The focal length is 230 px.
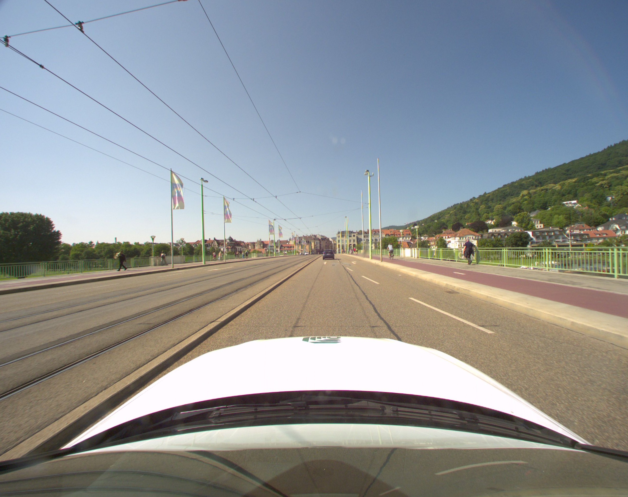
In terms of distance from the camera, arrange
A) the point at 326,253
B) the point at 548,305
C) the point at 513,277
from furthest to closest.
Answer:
the point at 326,253 → the point at 513,277 → the point at 548,305

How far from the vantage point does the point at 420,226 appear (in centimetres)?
2576

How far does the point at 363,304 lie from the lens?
649cm

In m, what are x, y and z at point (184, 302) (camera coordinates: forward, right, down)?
(6.93, -3.96, 1.60)

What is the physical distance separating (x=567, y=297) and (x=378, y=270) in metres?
10.6

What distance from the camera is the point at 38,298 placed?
9.24 metres

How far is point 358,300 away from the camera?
7.00 meters

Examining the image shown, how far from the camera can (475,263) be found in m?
15.7

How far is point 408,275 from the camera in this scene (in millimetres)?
12809

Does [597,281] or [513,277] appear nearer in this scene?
[597,281]

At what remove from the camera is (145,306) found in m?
6.44

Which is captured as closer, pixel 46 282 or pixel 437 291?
pixel 437 291

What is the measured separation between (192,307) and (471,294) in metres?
8.09

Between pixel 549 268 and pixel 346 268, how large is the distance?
1128 cm

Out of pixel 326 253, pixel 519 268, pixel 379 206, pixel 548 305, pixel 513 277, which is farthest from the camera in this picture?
pixel 326 253

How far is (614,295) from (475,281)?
3323mm

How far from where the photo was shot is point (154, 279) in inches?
596

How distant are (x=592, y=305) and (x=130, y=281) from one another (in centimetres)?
1960

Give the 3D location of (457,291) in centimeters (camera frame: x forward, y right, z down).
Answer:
(800, 474, 147)

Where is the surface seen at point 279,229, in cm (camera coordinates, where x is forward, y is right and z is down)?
(7441, -1214, -558)

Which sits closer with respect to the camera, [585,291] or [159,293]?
[585,291]

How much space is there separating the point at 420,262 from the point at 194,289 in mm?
16380

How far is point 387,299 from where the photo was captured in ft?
23.1
